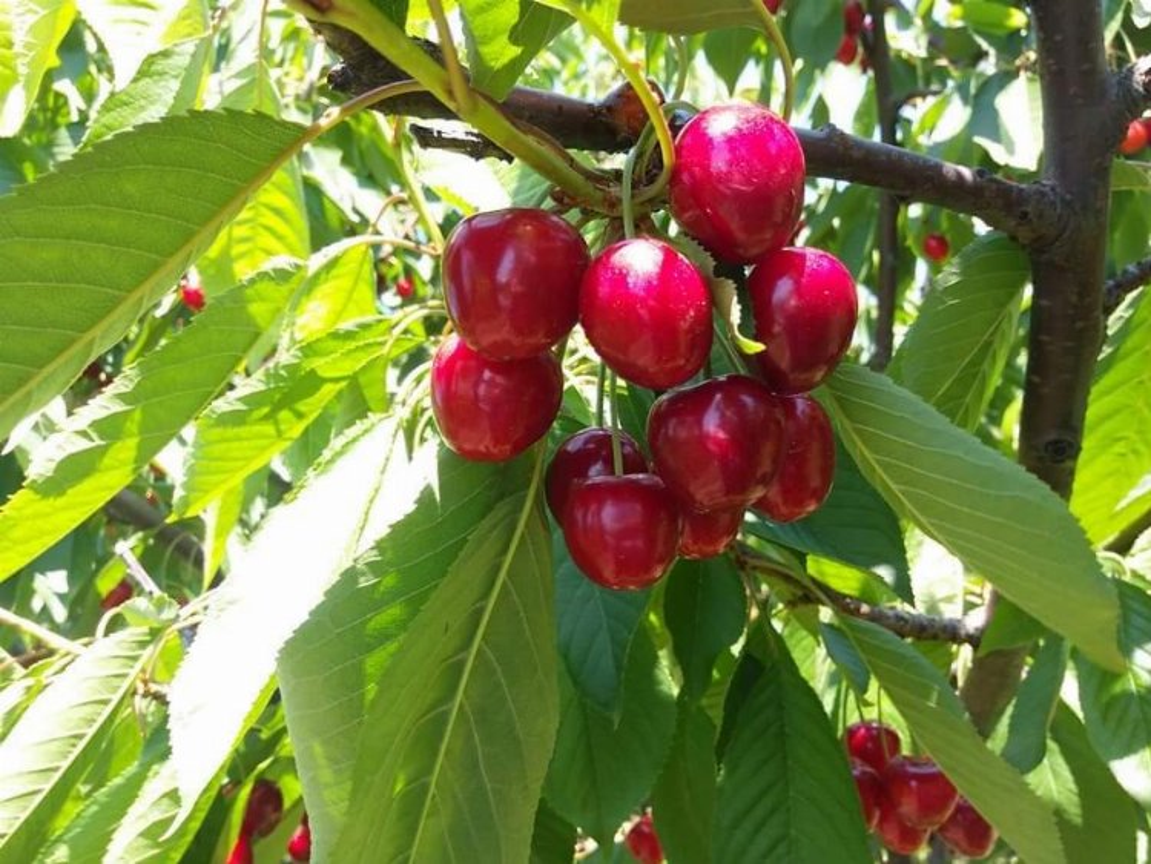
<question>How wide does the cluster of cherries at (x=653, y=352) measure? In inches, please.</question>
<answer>2.9 inches</answer>
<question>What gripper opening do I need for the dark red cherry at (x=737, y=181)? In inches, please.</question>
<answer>0.9 inches</answer>
